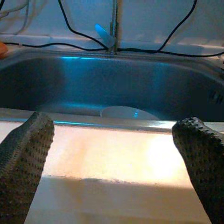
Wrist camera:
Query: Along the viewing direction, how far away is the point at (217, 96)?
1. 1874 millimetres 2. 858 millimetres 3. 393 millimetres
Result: 3
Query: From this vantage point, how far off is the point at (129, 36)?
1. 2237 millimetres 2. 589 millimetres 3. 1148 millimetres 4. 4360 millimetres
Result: 2
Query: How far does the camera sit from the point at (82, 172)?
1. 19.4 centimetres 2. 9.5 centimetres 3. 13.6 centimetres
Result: 3
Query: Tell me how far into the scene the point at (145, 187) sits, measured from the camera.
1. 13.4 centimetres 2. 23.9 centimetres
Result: 1
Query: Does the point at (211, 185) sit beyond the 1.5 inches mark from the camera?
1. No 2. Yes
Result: 2
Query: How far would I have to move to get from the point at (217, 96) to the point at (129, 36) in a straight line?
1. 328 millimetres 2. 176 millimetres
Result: 1
